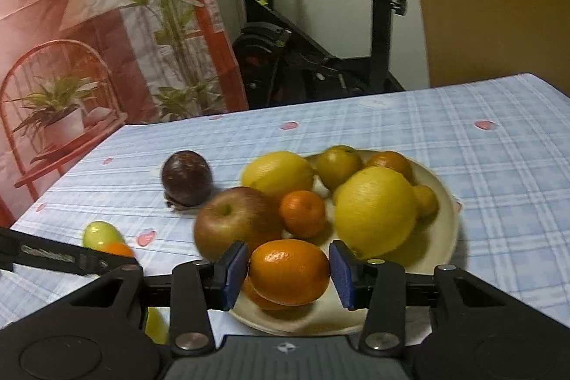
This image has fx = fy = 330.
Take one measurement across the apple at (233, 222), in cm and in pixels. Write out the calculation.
True size ≈ 6.3 cm
Edges: (193, 234), (277, 209)
Size in pixels = sqrt((277 - 193)^2 + (234 - 209)^2) = 88 px
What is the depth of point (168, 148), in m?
0.509
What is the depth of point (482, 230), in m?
0.211
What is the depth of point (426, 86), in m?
1.149
